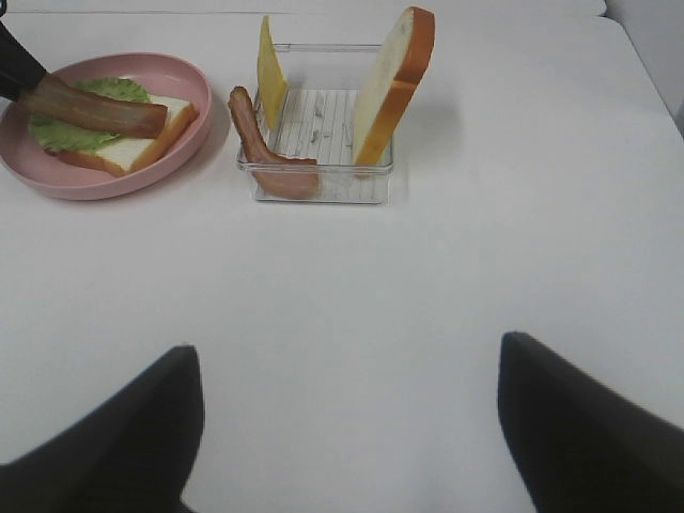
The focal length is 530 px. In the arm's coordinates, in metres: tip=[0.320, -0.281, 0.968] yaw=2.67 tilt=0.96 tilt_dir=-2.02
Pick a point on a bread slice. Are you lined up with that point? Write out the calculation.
Bread slice: at (402, 59)
Going straight down, the gripper lands: below the image
Error right in the image ≈ 0.047 m
Error up in the image ≈ 0.304 m
Image right, in the arm's axes = (cos(yaw), sin(yaw)) = (cos(2.67), sin(2.67)) = (-0.891, 0.454)
Image up, in the arm's axes = (-sin(yaw), cos(yaw)) = (-0.454, -0.891)
Move = error right × image right + error up × image up = 0.047 × (-0.891, 0.454) + 0.304 × (-0.454, -0.891) = (-0.180, -0.250) m
Target = tip + move = (0.320, -0.281) + (-0.180, -0.250) = (0.140, -0.531) m
Length of the move = √((-0.180)² + (-0.250)²) = 0.308 m
Lined up (within 0.02 m)? 0.308 ≥ 0.02, so no
